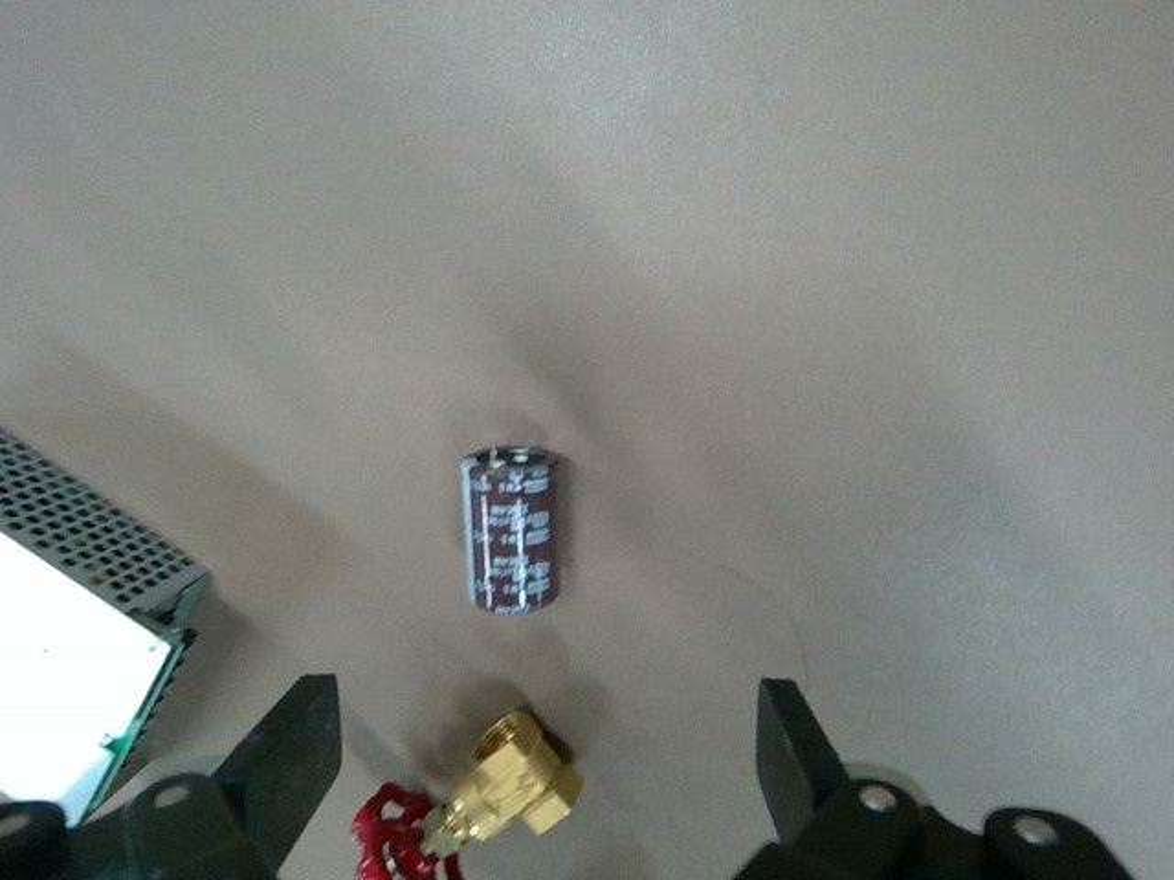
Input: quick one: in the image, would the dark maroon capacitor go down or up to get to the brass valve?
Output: down
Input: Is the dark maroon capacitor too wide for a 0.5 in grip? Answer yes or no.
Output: Yes.
